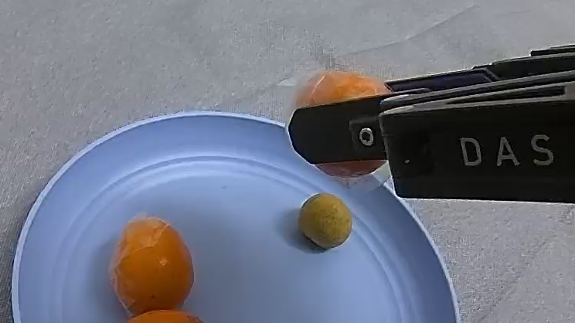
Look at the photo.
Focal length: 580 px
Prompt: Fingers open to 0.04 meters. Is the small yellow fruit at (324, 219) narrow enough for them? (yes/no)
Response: yes

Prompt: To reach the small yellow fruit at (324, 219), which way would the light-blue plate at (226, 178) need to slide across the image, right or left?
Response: right

